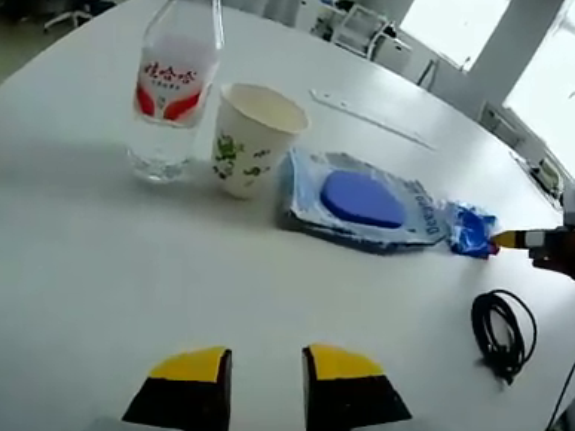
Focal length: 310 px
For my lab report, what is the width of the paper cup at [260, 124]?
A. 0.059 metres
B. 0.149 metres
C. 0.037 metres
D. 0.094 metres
A.
